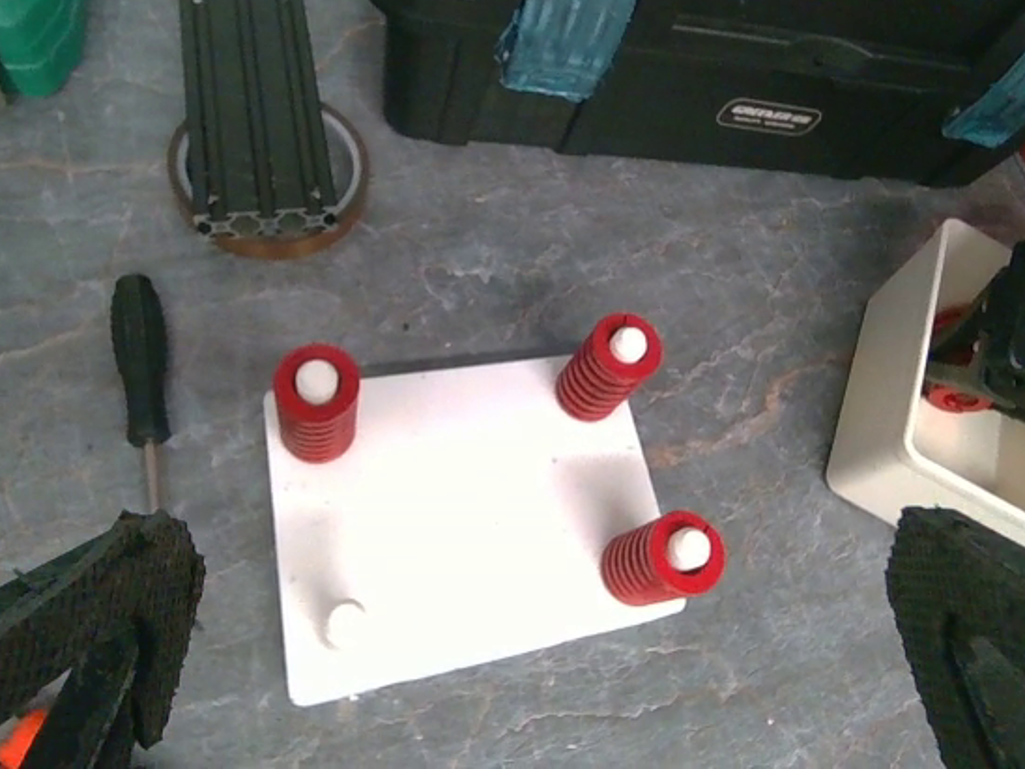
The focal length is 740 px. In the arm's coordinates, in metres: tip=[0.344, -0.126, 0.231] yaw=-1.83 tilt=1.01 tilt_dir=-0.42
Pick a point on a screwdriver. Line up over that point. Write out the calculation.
Screwdriver: at (135, 319)
Going straight down, the gripper lands at: (448, 727)
Gap right in the picture ≈ -0.144 m
Gap up in the picture ≈ 0.140 m
Picture right, in the arm's axes = (cos(yaw), sin(yaw)) = (cos(-1.83), sin(-1.83)) = (-0.256, -0.967)
Picture up, in the arm's axes = (-sin(yaw), cos(yaw)) = (0.967, -0.256)
Move = gap right × picture right + gap up × picture up = -0.144 × (-0.256, -0.967) + 0.140 × (0.967, -0.256) = (0.172, 0.103) m
Goal = tip + move = (0.344, -0.126) + (0.172, 0.103) = (0.516, -0.023) m
Length of the move = √(0.172² + 0.103²) = 0.200 m
Lined up before the move (within 0.02 m)? 0.200 ≥ 0.02, so no
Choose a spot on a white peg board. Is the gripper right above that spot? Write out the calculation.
White peg board: at (468, 515)
Going straight down, the gripper lands at: (448, 727)
Gap right in the picture ≈ 0.000 m
Gap up in the picture ≈ 0.075 m
Picture right, in the arm's axes = (cos(yaw), sin(yaw)) = (cos(-1.83), sin(-1.83)) = (-0.256, -0.967)
Picture up, in the arm's axes = (-sin(yaw), cos(yaw)) = (0.967, -0.256)
Move = gap right × picture right + gap up × picture up = 0.000 × (-0.256, -0.967) + 0.075 × (0.967, -0.256) = (0.073, -0.019) m
Goal = tip + move = (0.344, -0.126) + (0.073, -0.019) = (0.417, -0.145) m
Length of the move = √(0.073² + (-0.019)²) = 0.075 m
Lined up (within 0.02 m)? 0.075 ≥ 0.02, so no
